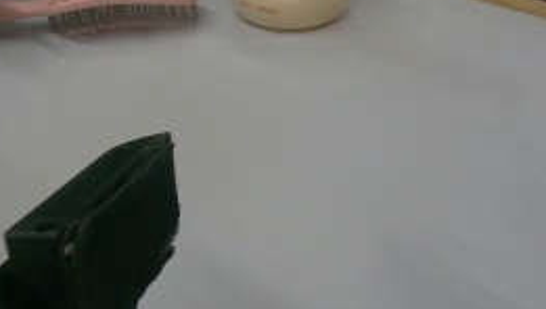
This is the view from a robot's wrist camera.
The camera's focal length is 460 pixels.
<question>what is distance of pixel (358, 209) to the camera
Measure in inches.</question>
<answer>about 8.6 inches</answer>
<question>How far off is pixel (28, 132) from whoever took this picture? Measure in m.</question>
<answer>about 0.285 meters</answer>
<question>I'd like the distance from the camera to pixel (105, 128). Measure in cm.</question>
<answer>about 28.2 centimeters</answer>
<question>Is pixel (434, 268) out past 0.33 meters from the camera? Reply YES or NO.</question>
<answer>NO</answer>
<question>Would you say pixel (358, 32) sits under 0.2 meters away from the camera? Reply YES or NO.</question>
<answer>NO</answer>
